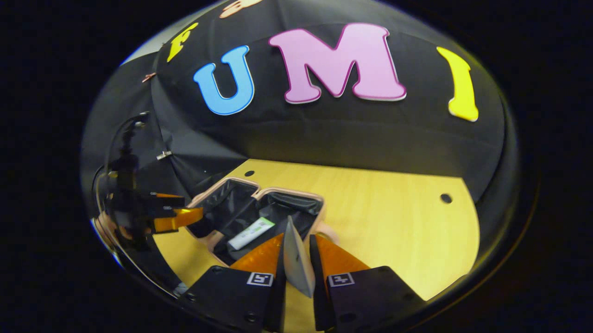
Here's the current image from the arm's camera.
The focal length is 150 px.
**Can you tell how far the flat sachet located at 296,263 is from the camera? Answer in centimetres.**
The camera is 8.5 cm from the flat sachet located at 296,263.

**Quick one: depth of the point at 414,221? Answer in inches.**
Looks like 11.8 in.

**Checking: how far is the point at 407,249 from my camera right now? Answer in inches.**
Roughly 9.4 in from the viewpoint.

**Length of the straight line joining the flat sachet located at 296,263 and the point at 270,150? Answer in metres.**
Straight line: 0.613 m.

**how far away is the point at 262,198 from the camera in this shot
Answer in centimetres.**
That's 48.6 cm.

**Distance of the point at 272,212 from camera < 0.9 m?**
Yes.

